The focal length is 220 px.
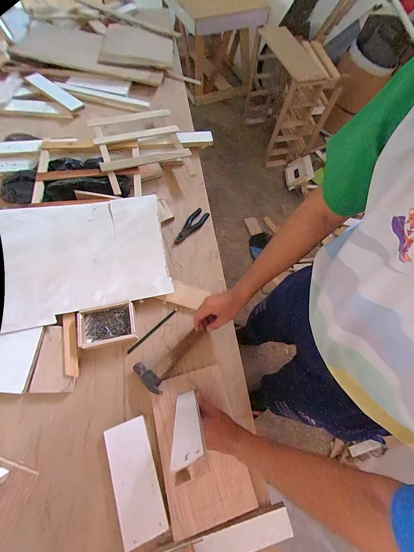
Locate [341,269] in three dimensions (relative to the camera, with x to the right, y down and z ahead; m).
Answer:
(0.194, -0.009, 0.324)

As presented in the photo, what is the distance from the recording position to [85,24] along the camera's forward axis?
3.511ft

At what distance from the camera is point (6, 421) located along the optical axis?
49.5 cm

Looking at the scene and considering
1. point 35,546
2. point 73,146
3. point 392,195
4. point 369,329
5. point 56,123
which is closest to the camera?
point 392,195

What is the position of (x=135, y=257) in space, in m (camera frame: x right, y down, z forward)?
(-0.200, -0.052, 0.624)

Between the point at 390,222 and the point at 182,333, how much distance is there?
485 millimetres

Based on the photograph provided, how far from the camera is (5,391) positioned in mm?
498

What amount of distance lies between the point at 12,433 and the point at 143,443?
28.7 centimetres

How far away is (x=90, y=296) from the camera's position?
576 millimetres

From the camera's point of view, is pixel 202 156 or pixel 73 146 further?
pixel 202 156

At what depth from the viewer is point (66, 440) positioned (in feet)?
1.663

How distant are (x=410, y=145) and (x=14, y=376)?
764 mm

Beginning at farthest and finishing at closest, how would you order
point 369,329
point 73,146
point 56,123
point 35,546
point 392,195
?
point 56,123 > point 73,146 > point 35,546 > point 369,329 > point 392,195

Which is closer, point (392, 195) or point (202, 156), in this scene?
point (392, 195)

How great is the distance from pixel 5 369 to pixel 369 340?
0.700 m

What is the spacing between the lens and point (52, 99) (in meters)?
0.899

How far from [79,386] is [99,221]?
43.6 centimetres

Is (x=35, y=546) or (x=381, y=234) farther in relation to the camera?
(x=35, y=546)

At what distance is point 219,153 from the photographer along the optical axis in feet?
2.883

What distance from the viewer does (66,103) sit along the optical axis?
2.856ft

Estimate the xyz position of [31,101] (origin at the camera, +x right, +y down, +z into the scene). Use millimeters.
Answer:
(-684, -679, 873)

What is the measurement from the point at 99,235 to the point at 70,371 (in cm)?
35.2

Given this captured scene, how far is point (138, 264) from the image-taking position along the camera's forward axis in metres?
0.618
